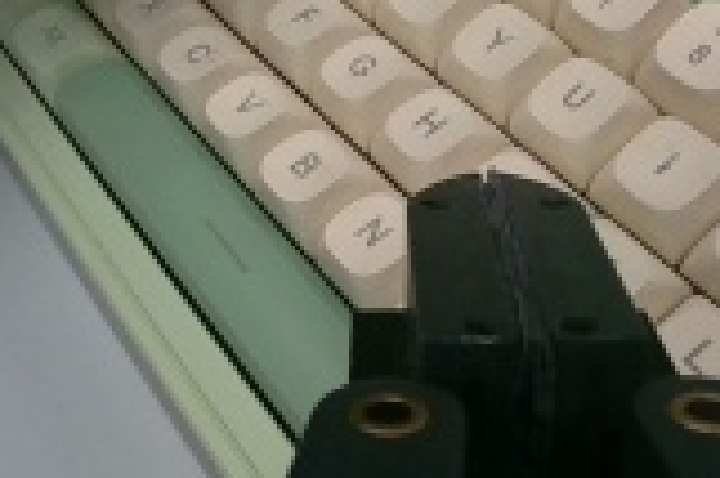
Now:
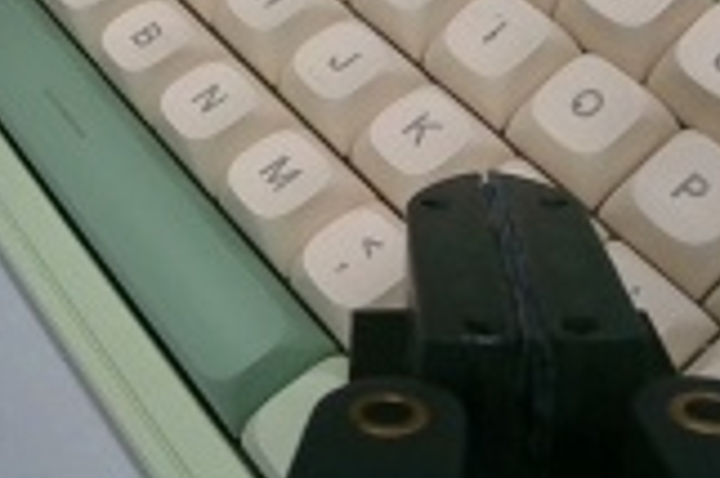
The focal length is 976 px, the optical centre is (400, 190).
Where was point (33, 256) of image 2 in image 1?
[195, 392]
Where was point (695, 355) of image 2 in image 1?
out of view
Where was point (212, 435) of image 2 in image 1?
out of view
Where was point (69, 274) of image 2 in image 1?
[234, 412]
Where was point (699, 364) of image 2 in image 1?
out of view
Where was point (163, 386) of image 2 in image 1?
out of view
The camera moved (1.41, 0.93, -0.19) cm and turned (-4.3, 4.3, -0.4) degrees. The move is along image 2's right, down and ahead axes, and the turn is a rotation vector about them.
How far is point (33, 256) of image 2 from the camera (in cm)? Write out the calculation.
Match in image 1: (195, 392)
Lens distortion: small
Corrected for the turn = (195, 392) rotated by (4.3, -4.3, 0.4) degrees = (119, 318)
Shift in x = 119 - 33 = 86 px
Pixels from centre = 119 - 400 = -281 px
Depth = (focal length * move right - pixels from centre * move ahead) / shift = (976 * 1.41 - (-281) * (-0.19)) / 86 = (1376.16 - 53.39) / 86 = 1322.77 / 86 = 15.4 cm
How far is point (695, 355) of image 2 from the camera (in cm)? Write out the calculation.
Match in image 1: out of view, so can't triangulate
Estimated depth ≈ 11.9 cm
